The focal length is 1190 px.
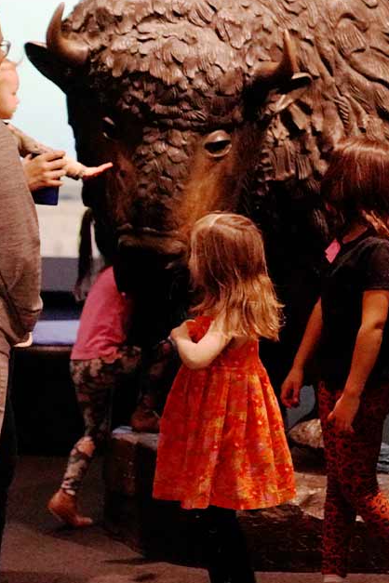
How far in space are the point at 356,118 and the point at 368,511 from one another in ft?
5.46

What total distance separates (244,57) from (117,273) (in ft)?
2.93

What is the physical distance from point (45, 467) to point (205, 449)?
2548 mm

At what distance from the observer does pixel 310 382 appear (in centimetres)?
477

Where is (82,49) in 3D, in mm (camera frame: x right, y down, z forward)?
(-396, -855, 4176)

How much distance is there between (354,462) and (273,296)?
0.50 metres

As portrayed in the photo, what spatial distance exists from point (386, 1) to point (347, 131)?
22.0 inches

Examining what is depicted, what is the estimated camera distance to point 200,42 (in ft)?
13.4

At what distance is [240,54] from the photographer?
4.18 m

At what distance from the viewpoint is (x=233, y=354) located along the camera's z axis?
10.6 ft

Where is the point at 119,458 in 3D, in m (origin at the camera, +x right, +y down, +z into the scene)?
(-0.27, 0.61, 4.34)

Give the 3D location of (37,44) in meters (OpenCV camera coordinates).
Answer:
(-0.58, -0.91, 4.34)

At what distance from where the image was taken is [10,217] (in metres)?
2.63

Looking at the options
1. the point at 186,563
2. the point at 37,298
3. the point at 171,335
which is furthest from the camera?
the point at 186,563

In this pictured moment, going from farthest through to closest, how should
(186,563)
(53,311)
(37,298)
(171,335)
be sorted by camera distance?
1. (53,311)
2. (186,563)
3. (171,335)
4. (37,298)

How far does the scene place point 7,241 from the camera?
2.63 meters

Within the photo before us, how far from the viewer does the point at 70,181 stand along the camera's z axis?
7.39 m

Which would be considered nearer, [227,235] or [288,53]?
[227,235]

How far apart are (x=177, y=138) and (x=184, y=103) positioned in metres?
0.12

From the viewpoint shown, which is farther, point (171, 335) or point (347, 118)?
point (347, 118)

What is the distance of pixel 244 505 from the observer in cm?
312

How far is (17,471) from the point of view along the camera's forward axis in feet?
17.8

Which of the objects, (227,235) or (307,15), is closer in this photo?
(227,235)
